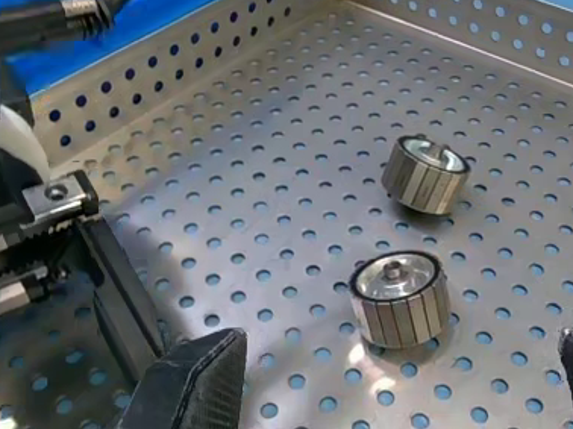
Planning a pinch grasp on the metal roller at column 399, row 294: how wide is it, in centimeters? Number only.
3.4
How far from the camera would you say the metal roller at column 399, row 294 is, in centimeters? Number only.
22.1
